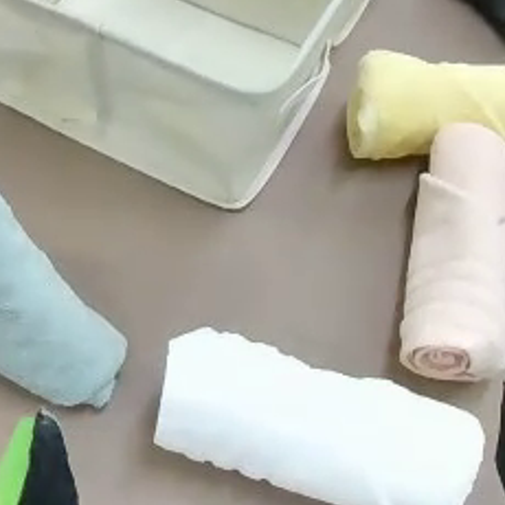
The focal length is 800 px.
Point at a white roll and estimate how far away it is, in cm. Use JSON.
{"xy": [385, 453], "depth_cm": 47.5}
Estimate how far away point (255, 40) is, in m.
0.77
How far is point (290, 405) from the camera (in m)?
0.48
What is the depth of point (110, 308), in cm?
59.2
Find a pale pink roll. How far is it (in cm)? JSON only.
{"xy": [462, 229], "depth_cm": 57.8}
